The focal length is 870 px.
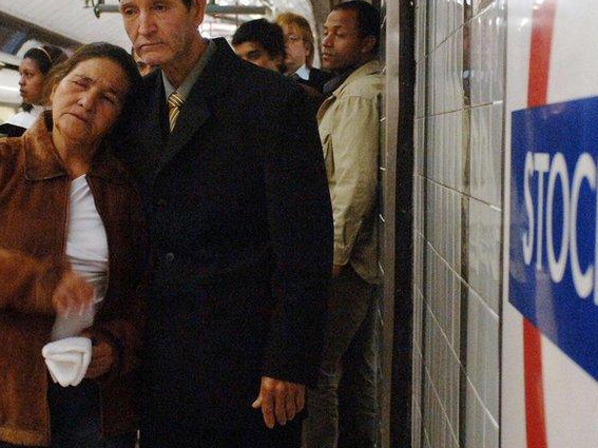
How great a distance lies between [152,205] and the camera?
2076 millimetres

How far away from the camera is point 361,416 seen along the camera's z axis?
3.75 m

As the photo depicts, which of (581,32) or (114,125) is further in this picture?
(114,125)

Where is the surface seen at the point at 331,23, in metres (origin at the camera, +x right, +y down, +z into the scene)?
(0.13, -0.83, 3.58)

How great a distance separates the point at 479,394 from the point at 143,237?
0.97 m

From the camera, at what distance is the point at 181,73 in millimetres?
2153

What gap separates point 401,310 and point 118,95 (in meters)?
1.12

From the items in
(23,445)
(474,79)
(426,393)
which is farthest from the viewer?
(426,393)

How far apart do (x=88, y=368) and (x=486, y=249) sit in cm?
97

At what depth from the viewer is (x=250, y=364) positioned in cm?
210

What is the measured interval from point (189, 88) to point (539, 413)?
1374 mm

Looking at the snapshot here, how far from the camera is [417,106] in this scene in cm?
263

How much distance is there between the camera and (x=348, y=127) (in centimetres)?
315

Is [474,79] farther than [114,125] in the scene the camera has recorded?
No

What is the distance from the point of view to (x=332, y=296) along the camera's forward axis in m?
3.33

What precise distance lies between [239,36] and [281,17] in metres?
0.97

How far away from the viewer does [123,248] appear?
2.07 metres

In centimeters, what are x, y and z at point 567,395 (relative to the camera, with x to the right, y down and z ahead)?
(27, 18, 88)

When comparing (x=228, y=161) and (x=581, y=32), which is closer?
(x=581, y=32)

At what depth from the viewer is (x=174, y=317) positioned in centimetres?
209

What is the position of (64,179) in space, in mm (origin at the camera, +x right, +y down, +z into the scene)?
(-525, -100, 1995)

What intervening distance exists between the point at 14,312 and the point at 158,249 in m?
0.36

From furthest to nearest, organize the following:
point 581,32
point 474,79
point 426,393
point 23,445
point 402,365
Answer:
point 402,365
point 426,393
point 23,445
point 474,79
point 581,32
